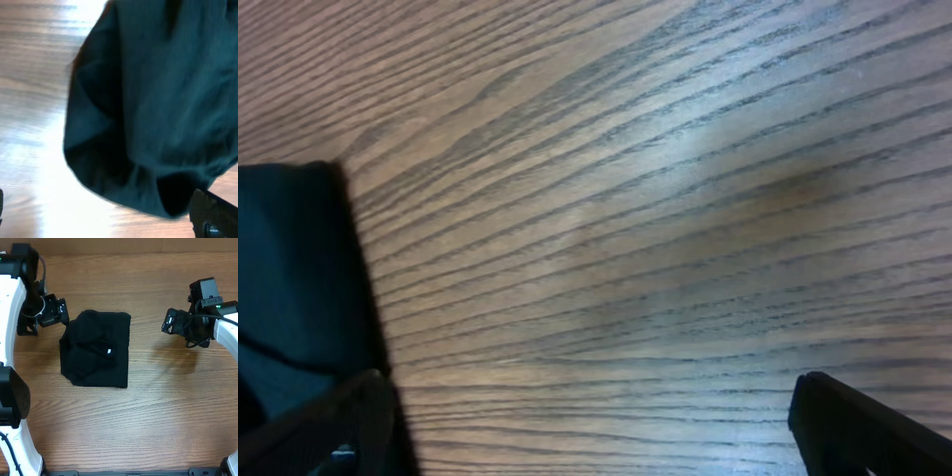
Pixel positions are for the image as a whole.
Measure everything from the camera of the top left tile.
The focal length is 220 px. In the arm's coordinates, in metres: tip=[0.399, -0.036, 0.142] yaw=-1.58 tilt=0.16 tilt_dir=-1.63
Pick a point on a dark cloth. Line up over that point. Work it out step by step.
Dark cloth: at (163, 105)
Going straight down, the gripper lands at: (75, 90)
Offset right in the picture ≈ 0.063 m
Offset up in the picture ≈ 0.010 m, after correcting for the viewing angle (in raw pixels, the point is below the landing spot)
Picture right, in the arm's axes = (cos(yaw), sin(yaw)) = (cos(-1.58), sin(-1.58)) = (-0.009, -1.000)
Picture up, in the arm's axes = (-sin(yaw), cos(yaw)) = (1.000, -0.009)
Move = offset right × picture right + offset up × picture up = 0.063 × (-0.009, -1.000) + 0.010 × (1.000, -0.009) = (0.009, -0.063) m
Target = tip + move = (0.399, -0.036) + (0.009, -0.063) = (0.408, -0.099) m
Distance to move = √(0.009² + (-0.063)²) = 0.064 m
Already lined up (within 0.02 m)? 0.064 ≥ 0.02, so no
